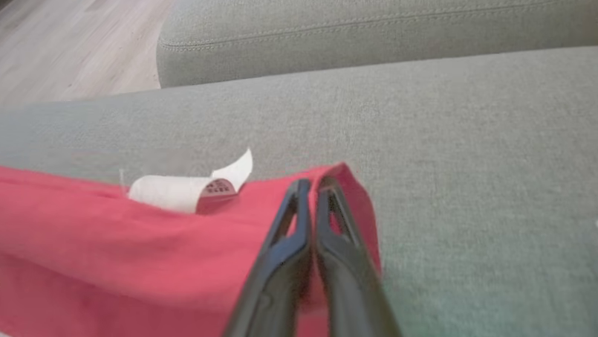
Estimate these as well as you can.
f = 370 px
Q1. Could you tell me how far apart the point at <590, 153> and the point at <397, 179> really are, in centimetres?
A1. Around 9.9 centimetres.

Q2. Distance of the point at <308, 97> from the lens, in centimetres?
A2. Around 27.2 centimetres.

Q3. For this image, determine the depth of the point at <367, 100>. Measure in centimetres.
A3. Around 25.2 centimetres.

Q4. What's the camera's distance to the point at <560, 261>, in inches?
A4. Around 5.9 inches.

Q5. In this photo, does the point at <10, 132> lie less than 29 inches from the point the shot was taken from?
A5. Yes.

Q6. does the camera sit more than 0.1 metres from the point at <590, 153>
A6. Yes.

